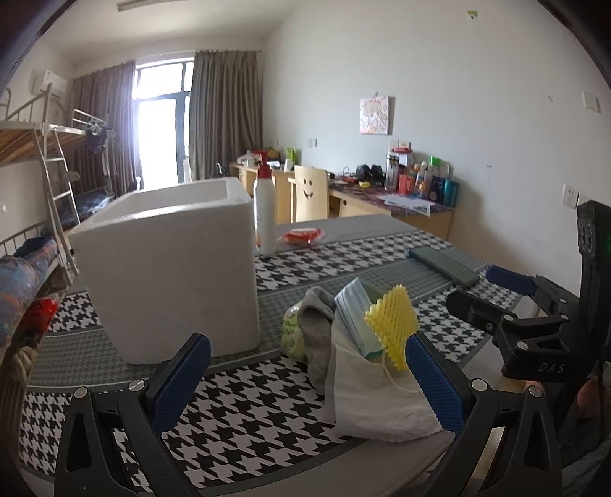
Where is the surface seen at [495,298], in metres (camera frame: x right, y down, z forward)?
(0.361, 0.061, 0.343)

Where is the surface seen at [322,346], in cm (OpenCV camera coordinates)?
(1.5, 7.8, 21.8)

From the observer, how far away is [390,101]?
126.9 cm

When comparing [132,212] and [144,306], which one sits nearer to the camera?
[144,306]

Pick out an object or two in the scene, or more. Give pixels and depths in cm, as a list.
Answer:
- pale green bag [291, 333]: 24.4 cm
- grey sock [315, 323]: 23.0 cm
- blue face mask [357, 315]: 24.3 cm
- white foam box [172, 268]: 17.0 cm

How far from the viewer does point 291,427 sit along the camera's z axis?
0.169 m

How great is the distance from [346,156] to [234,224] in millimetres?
1930

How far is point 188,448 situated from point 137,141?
402.5 cm

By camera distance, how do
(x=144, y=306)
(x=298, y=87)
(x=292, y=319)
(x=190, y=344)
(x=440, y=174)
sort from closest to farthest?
(x=190, y=344)
(x=144, y=306)
(x=292, y=319)
(x=440, y=174)
(x=298, y=87)

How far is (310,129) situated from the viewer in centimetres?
219.8

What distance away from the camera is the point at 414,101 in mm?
1108

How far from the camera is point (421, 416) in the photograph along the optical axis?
16.3 centimetres

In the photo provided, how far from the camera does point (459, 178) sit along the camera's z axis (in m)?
1.043

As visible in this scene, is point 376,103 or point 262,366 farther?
point 376,103

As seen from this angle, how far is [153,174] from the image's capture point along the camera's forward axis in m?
2.960

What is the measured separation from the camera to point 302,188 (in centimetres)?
138.8

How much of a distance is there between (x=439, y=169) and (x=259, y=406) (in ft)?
4.673

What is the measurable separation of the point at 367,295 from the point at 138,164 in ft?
12.974
